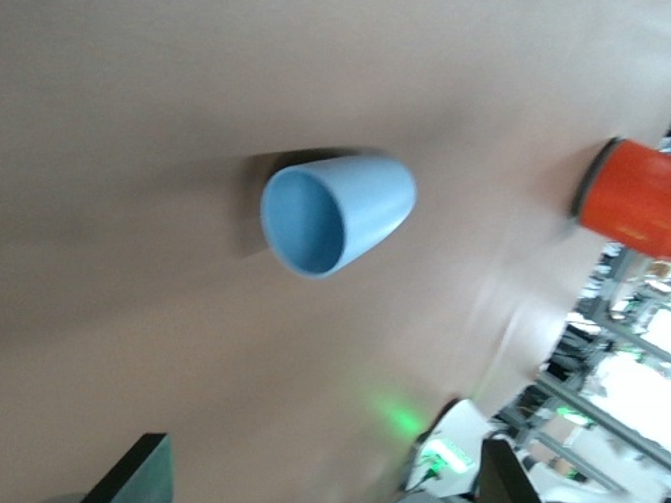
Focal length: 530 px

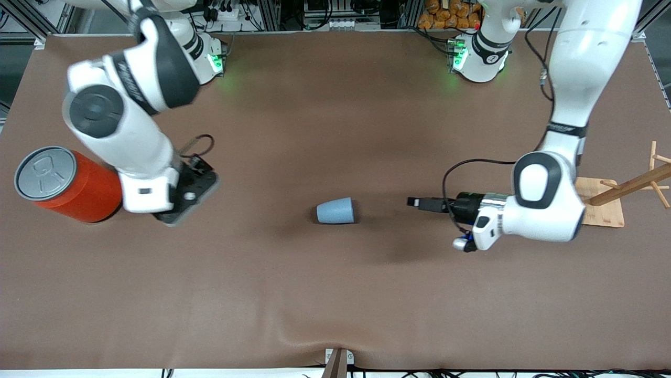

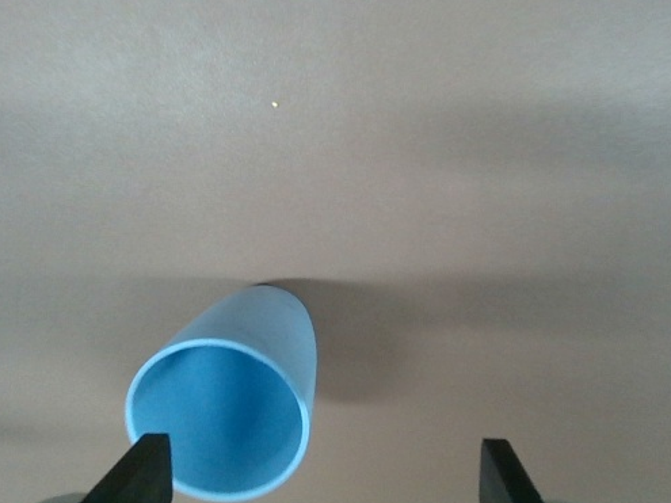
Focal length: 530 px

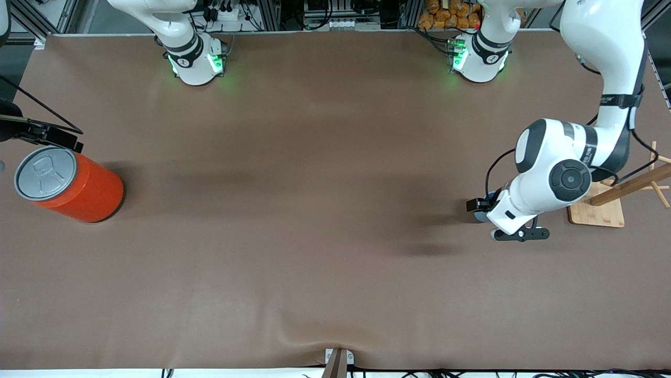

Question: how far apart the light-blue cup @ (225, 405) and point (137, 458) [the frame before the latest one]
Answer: Straight line: 6.1 inches.

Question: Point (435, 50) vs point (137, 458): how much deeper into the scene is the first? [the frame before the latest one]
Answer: Around 5.3 inches, I think.

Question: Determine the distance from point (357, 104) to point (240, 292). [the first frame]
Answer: It comes to 6.6 inches.

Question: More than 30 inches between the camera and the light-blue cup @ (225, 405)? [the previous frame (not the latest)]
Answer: No

